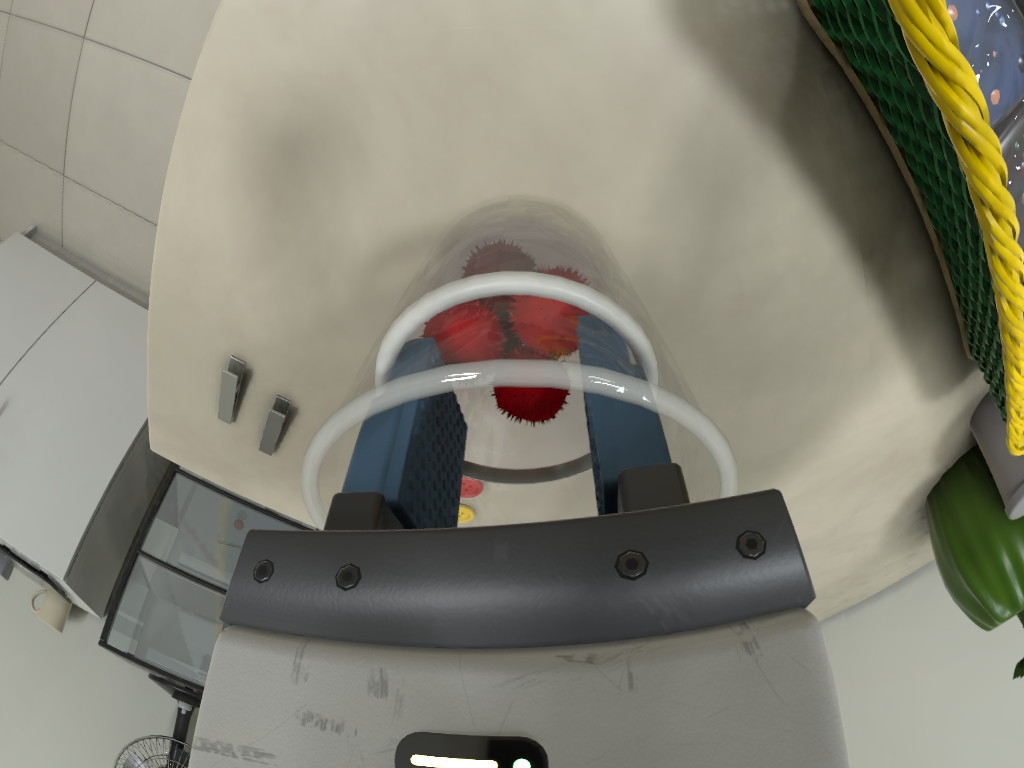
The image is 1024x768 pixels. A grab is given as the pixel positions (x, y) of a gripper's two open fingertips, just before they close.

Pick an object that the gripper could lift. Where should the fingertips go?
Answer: [[206, 379], [255, 405]]

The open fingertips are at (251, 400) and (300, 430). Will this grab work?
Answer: Yes

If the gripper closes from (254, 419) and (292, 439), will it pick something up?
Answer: Yes

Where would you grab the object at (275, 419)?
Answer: [[249, 416], [297, 439]]

